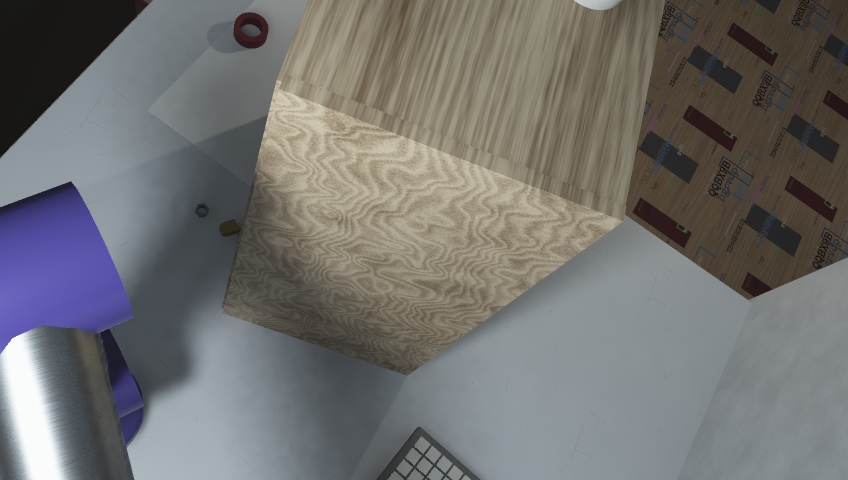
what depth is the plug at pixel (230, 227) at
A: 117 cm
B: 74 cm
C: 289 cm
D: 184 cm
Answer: A
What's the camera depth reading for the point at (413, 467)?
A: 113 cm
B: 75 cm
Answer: A
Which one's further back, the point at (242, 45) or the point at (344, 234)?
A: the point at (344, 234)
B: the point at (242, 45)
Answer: B
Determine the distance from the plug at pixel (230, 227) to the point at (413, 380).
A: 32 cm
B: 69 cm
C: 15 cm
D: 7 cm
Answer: A
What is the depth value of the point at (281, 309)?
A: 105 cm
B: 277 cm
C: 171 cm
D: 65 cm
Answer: A
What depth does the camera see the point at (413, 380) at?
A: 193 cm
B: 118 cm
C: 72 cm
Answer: B
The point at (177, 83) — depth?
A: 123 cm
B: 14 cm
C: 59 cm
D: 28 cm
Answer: A
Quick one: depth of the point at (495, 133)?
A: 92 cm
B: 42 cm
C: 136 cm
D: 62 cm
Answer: D
